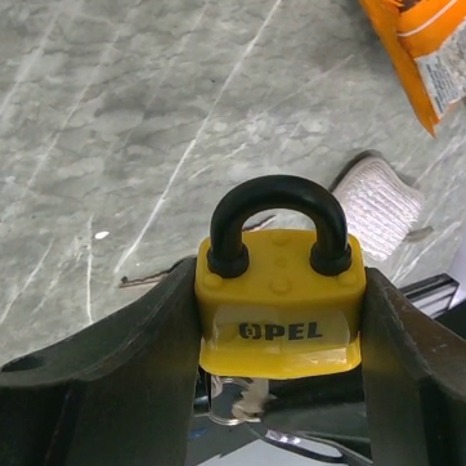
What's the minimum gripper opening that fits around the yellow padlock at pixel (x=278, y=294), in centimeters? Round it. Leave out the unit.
4
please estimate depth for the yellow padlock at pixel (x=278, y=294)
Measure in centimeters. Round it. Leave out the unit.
12
